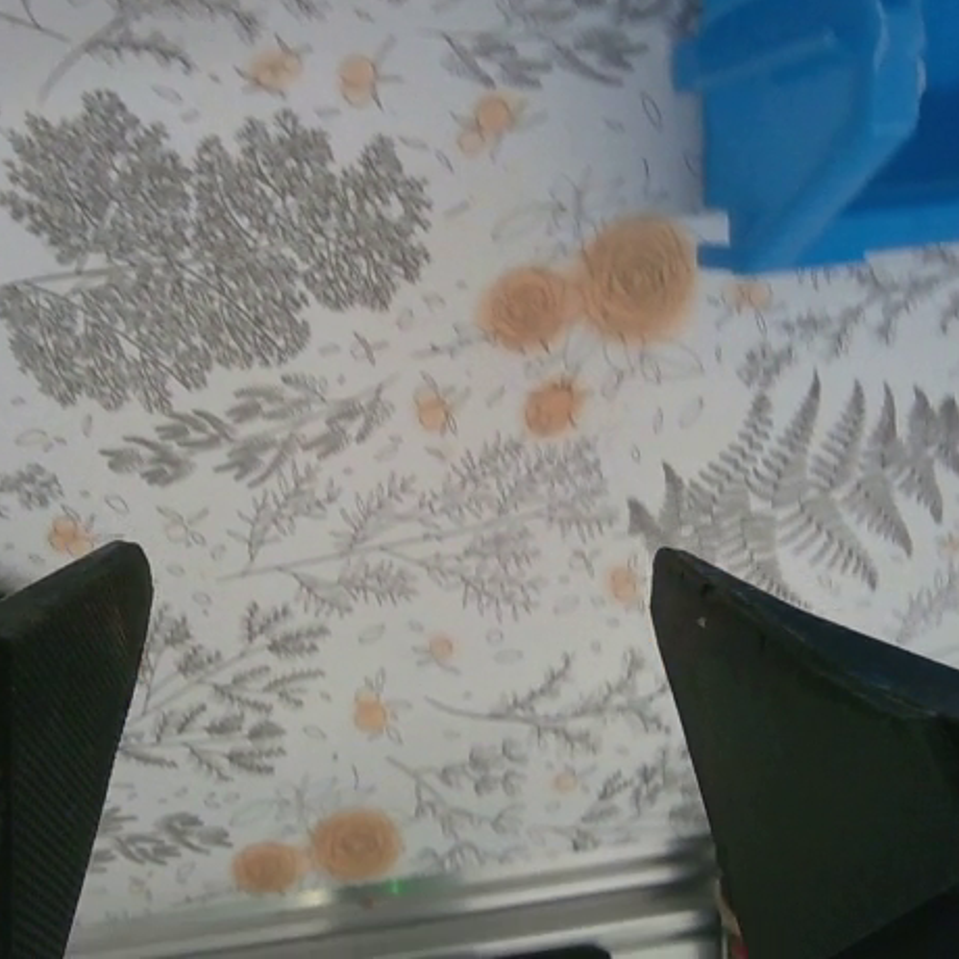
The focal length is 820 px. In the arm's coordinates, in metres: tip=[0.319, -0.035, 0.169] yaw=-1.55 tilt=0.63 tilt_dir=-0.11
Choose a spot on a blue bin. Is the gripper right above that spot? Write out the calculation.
Blue bin: pixel (882, 92)
Spot straight below the gripper: (363, 406)
Error right in the image ≈ 0.112 m
Error up in the image ≈ 0.089 m
Image right, in the arm's axes = (cos(yaw), sin(yaw)) = (cos(-1.55), sin(-1.55)) = (0.021, -1.000)
Image up, in the arm's axes = (-sin(yaw), cos(yaw)) = (1.000, 0.021)
Move = error right × image right + error up × image up = 0.112 × (0.021, -1.000) + 0.089 × (1.000, 0.021) = (0.091, -0.110) m
Target = tip + move = (0.319, -0.035) + (0.091, -0.110) = (0.410, -0.145) m
Distance to move = √(0.091² + (-0.110)²) = 0.143 m
Lined up (within 0.02 m)? 0.143 ≥ 0.02, so no
